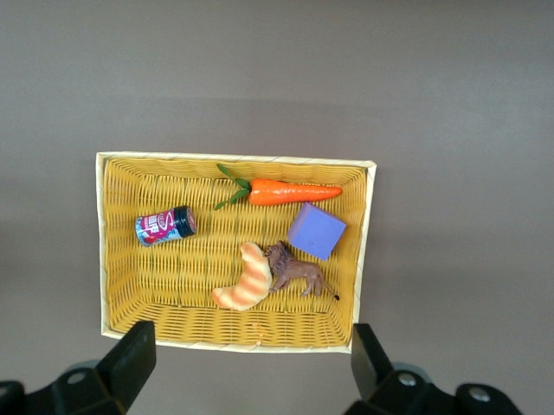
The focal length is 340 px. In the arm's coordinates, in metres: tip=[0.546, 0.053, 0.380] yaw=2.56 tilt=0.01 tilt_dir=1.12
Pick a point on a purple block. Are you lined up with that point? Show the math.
Purple block: pixel (316, 231)
Spot straight below the gripper: (269, 215)
Error right in the picture ≈ 0.068 m
Error up in the picture ≈ -0.014 m
Picture right, in the arm's axes = (cos(yaw), sin(yaw)) = (cos(2.56), sin(2.56)) = (-0.836, 0.549)
Picture up, in the arm's axes = (-sin(yaw), cos(yaw)) = (-0.549, -0.836)
Move = error right × picture right + error up × picture up = 0.068 × (-0.836, 0.549) + (-0.014) × (-0.549, -0.836) = (-0.049, 0.049) m
New position = tip + move = (0.546, 0.053) + (-0.049, 0.049) = (0.497, 0.102) m
Length of the move = √((-0.049)² + 0.049²) = 0.069 m
Lined up (within 0.02 m)? 0.069 ≥ 0.02, so no
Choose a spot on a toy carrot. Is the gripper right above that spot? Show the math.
Toy carrot: pixel (264, 192)
Spot straight below the gripper: (269, 215)
Error right in the picture ≈ -0.006 m
Error up in the picture ≈ 0.040 m
Picture right, in the arm's axes = (cos(yaw), sin(yaw)) = (cos(2.56), sin(2.56)) = (-0.836, 0.549)
Picture up, in the arm's axes = (-sin(yaw), cos(yaw)) = (-0.549, -0.836)
Move = error right × picture right + error up × picture up = -0.006 × (-0.836, 0.549) + 0.040 × (-0.549, -0.836) = (-0.017, -0.037) m
New position = tip + move = (0.546, 0.053) + (-0.017, -0.037) = (0.529, 0.016) m
Length of the move = √((-0.017)² + (-0.037)²) = 0.041 m
Lined up (within 0.02 m)? 0.041 ≥ 0.02, so no
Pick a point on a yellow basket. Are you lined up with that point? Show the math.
Yellow basket: pixel (162, 283)
Spot straight below the gripper: (269, 215)
Error right in the picture ≈ -0.180 m
Error up in the picture ≈ -0.112 m
Picture right, in the arm's axes = (cos(yaw), sin(yaw)) = (cos(2.56), sin(2.56)) = (-0.836, 0.549)
Picture up, in the arm's axes = (-sin(yaw), cos(yaw)) = (-0.549, -0.836)
Move = error right × picture right + error up × picture up = -0.180 × (-0.836, 0.549) + (-0.112) × (-0.549, -0.836) = (0.212, -0.005) m
New position = tip + move = (0.546, 0.053) + (0.212, -0.005) = (0.758, 0.048) m
Length of the move = √(0.212² + (-0.005)²) = 0.212 m
Lined up (within 0.02 m)? 0.212 ≥ 0.02, so no
